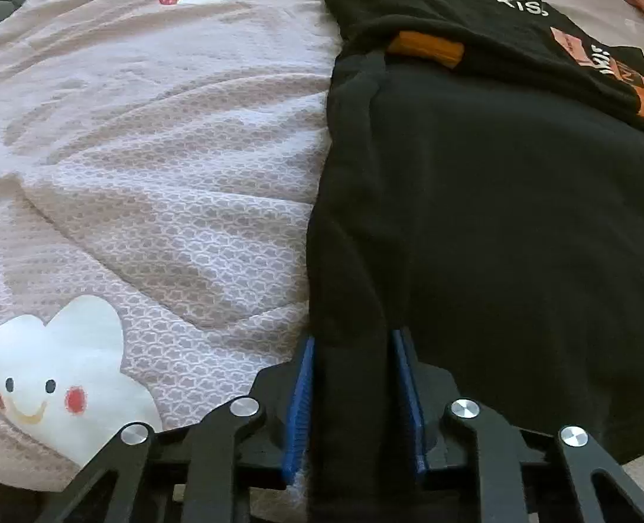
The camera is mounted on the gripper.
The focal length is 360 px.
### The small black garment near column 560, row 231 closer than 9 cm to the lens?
No

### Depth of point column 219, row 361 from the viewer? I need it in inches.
4.2 in

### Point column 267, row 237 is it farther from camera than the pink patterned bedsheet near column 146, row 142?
No

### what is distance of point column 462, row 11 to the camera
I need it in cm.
25.8 cm

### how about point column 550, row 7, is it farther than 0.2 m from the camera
Yes

